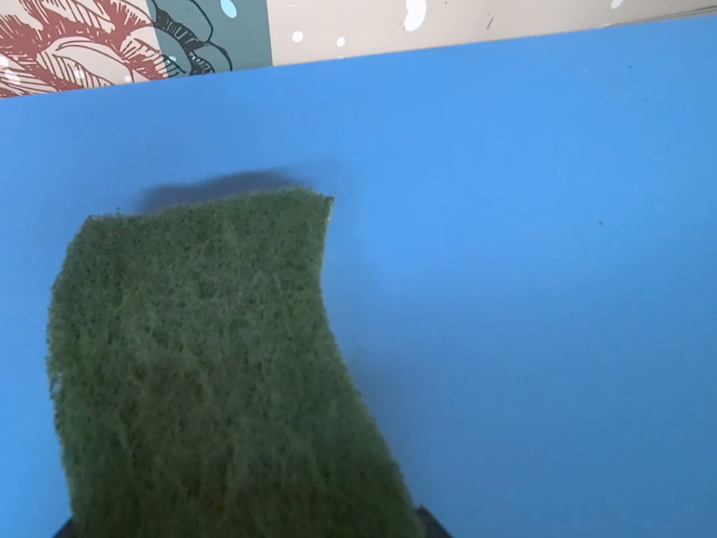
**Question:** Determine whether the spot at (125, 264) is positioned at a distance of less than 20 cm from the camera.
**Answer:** Yes

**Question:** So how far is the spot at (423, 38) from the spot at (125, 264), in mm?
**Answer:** 357 mm

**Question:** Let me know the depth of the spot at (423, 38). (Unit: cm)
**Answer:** 39.2 cm

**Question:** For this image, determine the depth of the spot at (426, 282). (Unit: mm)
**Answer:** 131 mm

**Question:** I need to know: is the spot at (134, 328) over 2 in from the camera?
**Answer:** Yes

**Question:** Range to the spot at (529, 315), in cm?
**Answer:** 13.0 cm

